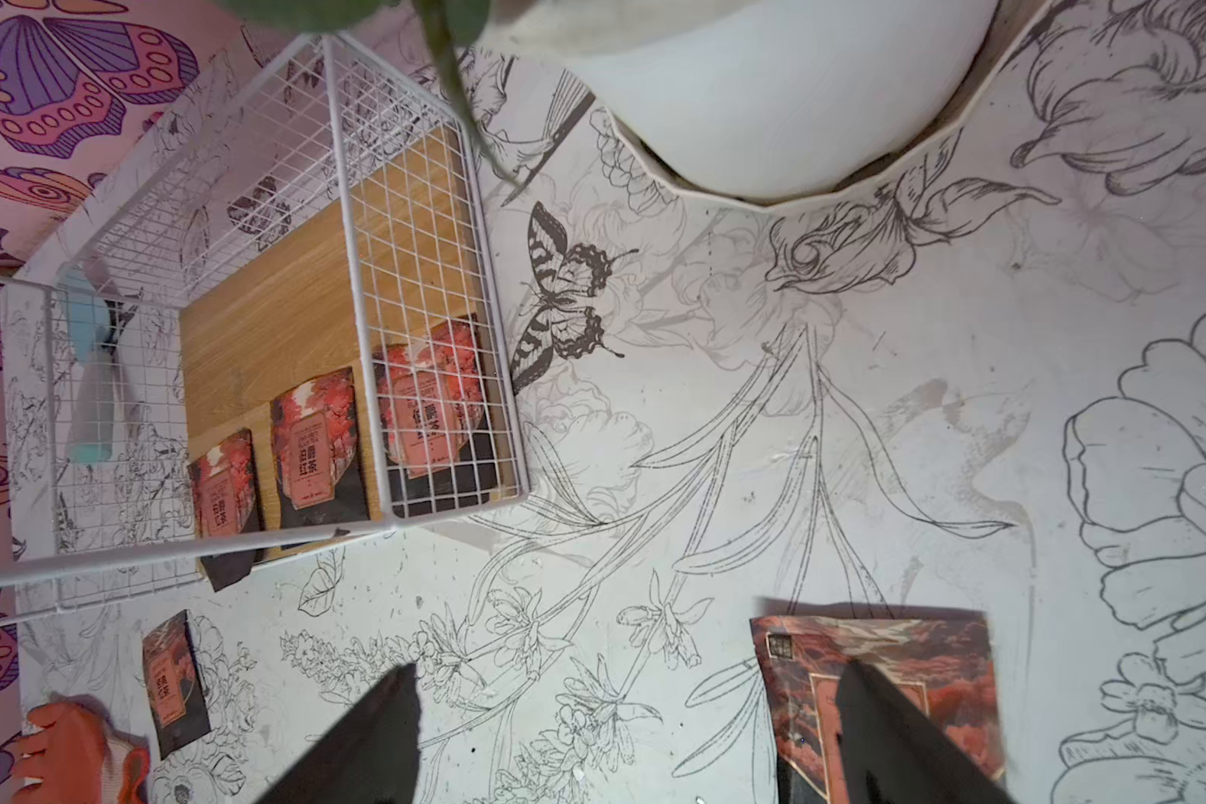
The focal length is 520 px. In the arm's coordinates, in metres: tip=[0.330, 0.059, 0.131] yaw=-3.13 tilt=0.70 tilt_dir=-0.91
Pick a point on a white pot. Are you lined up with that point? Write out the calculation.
White pot: pixel (775, 67)
Spot straight below the gripper: (770, 567)
Offset right in the image ≈ 0.023 m
Offset up in the image ≈ 0.122 m
Image right, in the arm's axes = (cos(yaw), sin(yaw)) = (cos(-3.13), sin(-3.13)) = (-1.000, -0.012)
Image up, in the arm's axes = (-sin(yaw), cos(yaw)) = (0.012, -1.000)
Move = offset right × image right + offset up × image up = 0.023 × (-1.000, -0.012) + 0.122 × (0.012, -1.000) = (-0.022, -0.122) m
Target = tip + move = (0.330, 0.059) + (-0.022, -0.122) = (0.308, -0.063) m
Length of the move = √((-0.022)² + (-0.122)²) = 0.124 m
Lined up (within 0.02 m)? 0.124 ≥ 0.02, so no
